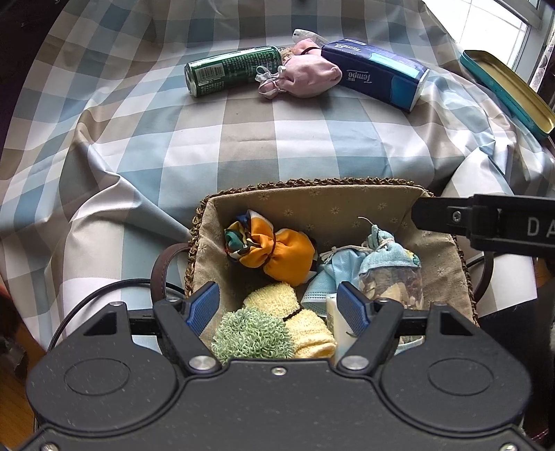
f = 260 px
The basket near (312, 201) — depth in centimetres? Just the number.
24.4

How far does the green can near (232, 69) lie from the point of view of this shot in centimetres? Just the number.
31.7

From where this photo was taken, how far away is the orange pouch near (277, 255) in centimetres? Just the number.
23.5

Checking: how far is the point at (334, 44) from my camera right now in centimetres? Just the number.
33.1

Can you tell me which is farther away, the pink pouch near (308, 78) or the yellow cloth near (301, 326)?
pink pouch

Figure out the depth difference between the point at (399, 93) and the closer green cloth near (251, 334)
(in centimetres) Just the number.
15.1

